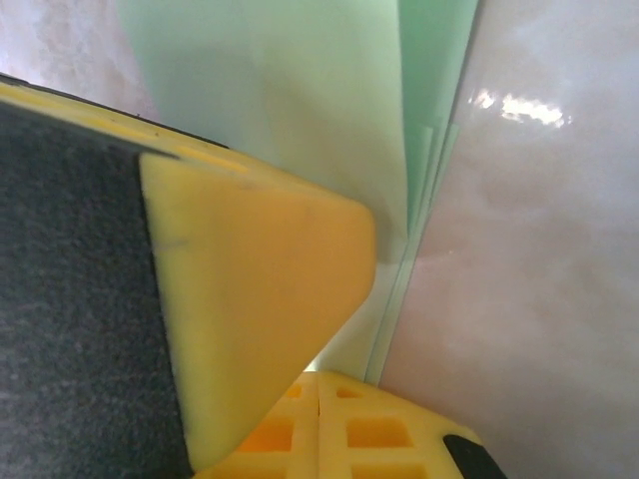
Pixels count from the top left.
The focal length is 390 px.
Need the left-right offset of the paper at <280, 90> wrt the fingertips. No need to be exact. 9 mm to the left
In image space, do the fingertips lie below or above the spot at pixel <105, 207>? below
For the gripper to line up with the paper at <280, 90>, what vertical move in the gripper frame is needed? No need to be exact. 66 mm up
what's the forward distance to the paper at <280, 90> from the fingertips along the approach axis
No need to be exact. ~17 mm
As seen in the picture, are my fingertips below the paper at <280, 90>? yes
